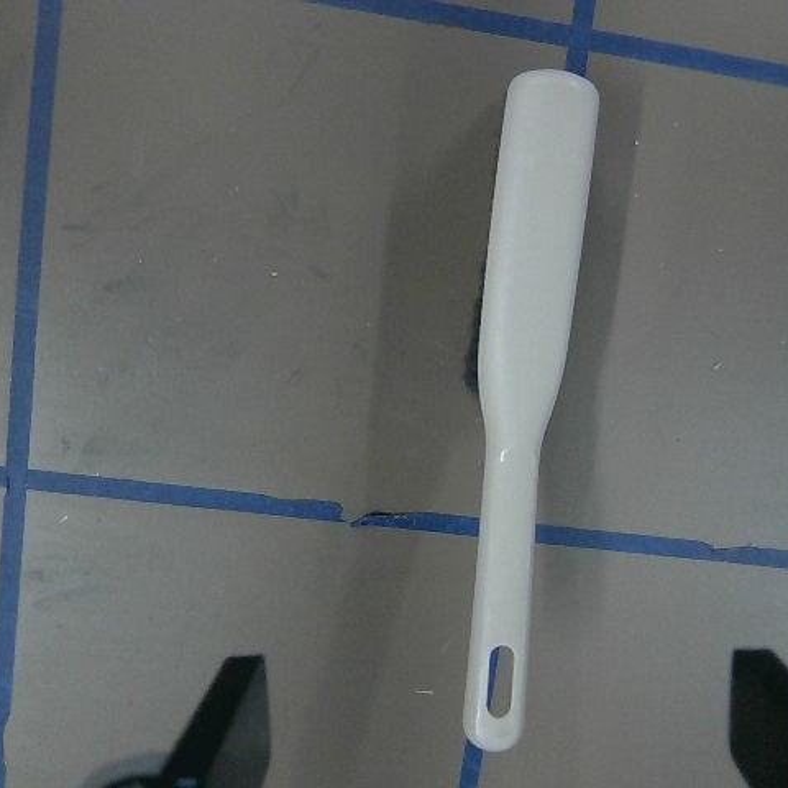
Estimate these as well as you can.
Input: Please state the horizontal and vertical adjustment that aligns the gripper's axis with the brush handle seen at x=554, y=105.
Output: 1.3 in right / 6.3 in up
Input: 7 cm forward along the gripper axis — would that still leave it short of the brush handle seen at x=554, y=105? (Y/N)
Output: Y
